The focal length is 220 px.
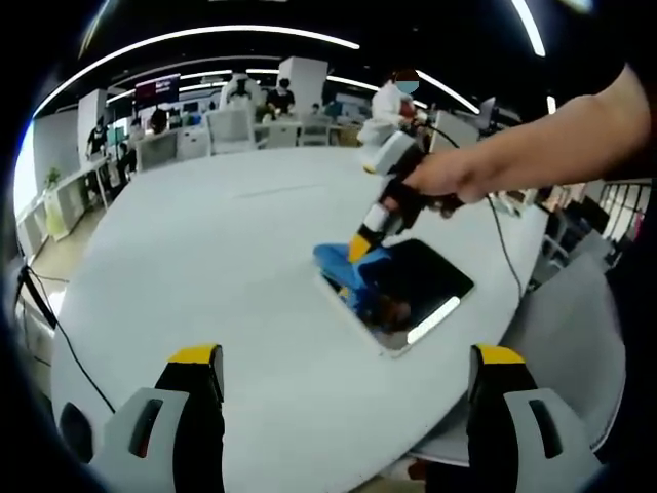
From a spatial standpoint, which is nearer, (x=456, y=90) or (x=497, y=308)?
(x=497, y=308)

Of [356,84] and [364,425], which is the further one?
[356,84]

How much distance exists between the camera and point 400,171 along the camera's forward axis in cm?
24.7

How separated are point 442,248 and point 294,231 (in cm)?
30.9

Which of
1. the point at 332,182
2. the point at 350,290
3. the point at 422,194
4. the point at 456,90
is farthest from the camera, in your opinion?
the point at 456,90

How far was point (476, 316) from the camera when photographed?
0.279 metres

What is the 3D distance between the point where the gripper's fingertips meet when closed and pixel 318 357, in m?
0.113

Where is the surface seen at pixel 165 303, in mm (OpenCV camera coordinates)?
(-242, 74, 226)

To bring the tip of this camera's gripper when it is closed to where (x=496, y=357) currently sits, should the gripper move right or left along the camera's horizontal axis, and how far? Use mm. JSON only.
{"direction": "right", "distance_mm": 77}

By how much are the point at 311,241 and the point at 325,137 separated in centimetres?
358.1

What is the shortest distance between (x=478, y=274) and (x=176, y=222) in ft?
2.161

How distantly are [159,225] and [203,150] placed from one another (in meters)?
2.225

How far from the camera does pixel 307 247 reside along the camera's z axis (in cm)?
37.3

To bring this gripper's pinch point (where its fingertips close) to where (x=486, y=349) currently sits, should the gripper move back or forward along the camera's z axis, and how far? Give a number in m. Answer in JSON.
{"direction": "back", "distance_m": 0.040}

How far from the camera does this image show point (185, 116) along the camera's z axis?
3.252m

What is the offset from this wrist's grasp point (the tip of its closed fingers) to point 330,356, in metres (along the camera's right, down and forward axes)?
(-0.007, 0.065, 0.092)

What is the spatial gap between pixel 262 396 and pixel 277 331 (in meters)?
0.082

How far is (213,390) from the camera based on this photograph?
6.4cm

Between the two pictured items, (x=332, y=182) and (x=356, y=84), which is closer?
(x=332, y=182)

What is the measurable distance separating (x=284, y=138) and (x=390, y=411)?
3.385 metres

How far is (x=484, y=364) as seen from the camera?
73 millimetres

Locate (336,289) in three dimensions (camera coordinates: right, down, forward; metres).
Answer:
(-0.004, 0.053, 0.294)

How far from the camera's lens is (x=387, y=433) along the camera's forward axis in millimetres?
149

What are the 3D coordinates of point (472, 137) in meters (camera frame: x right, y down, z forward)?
(1.040, -0.881, 1.293)

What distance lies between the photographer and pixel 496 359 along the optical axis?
0.072 meters

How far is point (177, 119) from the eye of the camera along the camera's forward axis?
10.452 feet

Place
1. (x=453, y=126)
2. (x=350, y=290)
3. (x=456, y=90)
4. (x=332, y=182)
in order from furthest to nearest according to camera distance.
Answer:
(x=456, y=90), (x=453, y=126), (x=332, y=182), (x=350, y=290)
